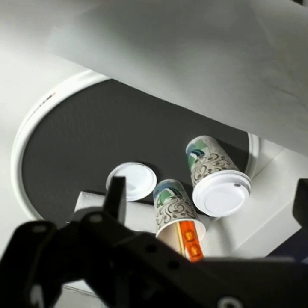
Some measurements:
Give the depth of the spot at (x=34, y=122) relative to the camera. (Unit: inches)
The depth is 18.5 inches.
Is the spot at (x=110, y=99) nearer than 50 inches to the camera or not? Return a boolean.
True
Give me the depth of the spot at (x=281, y=54). (Unit: inches)
Close to 9.5 inches.
Along the viewing direction, how far away is the spot at (x=128, y=139) in inches?
Roughly 20.8 inches from the viewpoint.
If I'm looking through this camera, how far away is the lidded cup at (x=214, y=168) in inches?
Maybe 18.6 inches.
